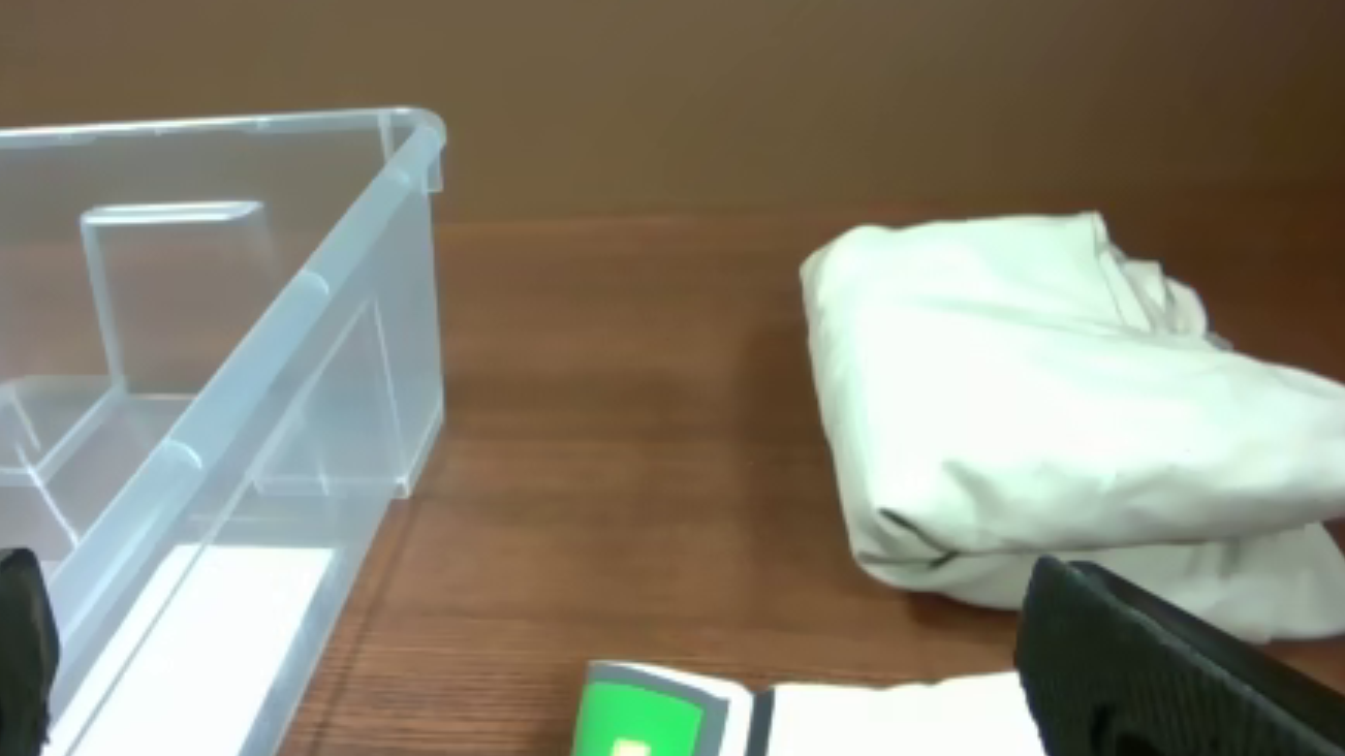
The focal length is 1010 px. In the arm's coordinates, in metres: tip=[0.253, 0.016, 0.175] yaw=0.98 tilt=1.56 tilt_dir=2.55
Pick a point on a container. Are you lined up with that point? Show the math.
Container: at (106, 314)
Going straight down, the gripper lands: below the picture
Error right in the picture ~ -0.238 m
Error up in the picture ~ 0.351 m
Picture right, in the arm's axes = (cos(yaw), sin(yaw)) = (cos(0.98), sin(0.98)) = (0.557, 0.830)
Picture up, in the arm's axes = (-sin(yaw), cos(yaw)) = (-0.830, 0.557)
Move = error right * picture right + error up * picture up = -0.238 * (0.557, 0.830) + 0.351 * (-0.830, 0.557) = (-0.424, -0.002) m
Goal = tip + move = (0.253, 0.016) + (-0.424, -0.002) = (-0.171, 0.014) m
Distance to move = sqrt((-0.424)**2 + (-0.002)**2) = 0.424 m
Lined up (within 0.02 m)? 0.424 >= 0.02, so no
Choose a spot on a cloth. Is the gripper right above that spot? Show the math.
Cloth: at (1055, 426)
Going straight down, the gripper lands: below the picture
Error right in the picture ~ 0.138 m
Error up in the picture ~ 0.182 m
Picture right, in the arm's axes = (cos(yaw), sin(yaw)) = (cos(0.98), sin(0.98)) = (0.557, 0.830)
Picture up, in the arm's axes = (-sin(yaw), cos(yaw)) = (-0.830, 0.557)
Move = error right * picture right + error up * picture up = 0.138 * (0.557, 0.830) + 0.182 * (-0.830, 0.557) = (-0.074, 0.216) m
Goal = tip + move = (0.253, 0.016) + (-0.074, 0.216) = (0.179, 0.232) m
Distance to move = sqrt((-0.074)**2 + 0.216**2) = 0.228 m
Lined up (within 0.02 m)? 0.228 >= 0.02, so no
